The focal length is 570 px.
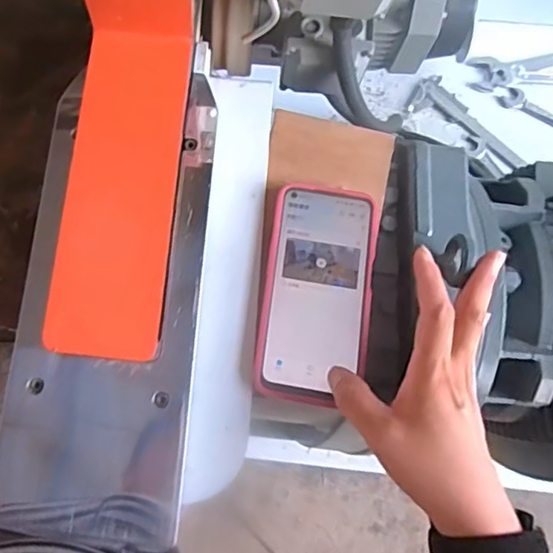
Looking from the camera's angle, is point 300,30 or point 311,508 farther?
point 311,508

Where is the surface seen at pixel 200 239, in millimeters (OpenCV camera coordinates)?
(-60, -29, 440)

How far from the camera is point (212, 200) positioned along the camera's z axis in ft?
1.46

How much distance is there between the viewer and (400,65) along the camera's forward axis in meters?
0.56

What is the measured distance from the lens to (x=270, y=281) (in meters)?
0.45

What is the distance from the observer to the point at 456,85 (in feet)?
2.73

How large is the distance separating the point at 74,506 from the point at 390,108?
644 millimetres

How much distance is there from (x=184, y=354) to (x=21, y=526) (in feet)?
0.51

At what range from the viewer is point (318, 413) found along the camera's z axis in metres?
0.56

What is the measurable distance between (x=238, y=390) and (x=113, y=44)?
0.918 ft

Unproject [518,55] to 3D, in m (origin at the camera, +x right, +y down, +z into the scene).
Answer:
(0.336, -0.316, 0.843)

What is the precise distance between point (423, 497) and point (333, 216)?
0.20 meters

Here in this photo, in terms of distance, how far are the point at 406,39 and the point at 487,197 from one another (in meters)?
0.16

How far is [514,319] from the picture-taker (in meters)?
0.51

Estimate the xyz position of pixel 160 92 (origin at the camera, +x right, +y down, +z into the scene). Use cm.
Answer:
(-8.9, -14.2, 41.9)

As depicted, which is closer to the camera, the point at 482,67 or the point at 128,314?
the point at 128,314

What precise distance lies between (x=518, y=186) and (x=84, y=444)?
407 mm

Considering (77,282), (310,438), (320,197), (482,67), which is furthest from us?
(482,67)

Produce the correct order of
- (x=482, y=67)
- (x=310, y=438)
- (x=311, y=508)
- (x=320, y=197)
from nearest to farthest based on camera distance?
(x=320, y=197) < (x=310, y=438) < (x=482, y=67) < (x=311, y=508)

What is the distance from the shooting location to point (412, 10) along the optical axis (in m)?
0.51

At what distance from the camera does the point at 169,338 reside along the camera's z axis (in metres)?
0.42

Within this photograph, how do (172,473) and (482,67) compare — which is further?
(482,67)

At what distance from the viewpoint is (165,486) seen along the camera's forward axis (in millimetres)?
407
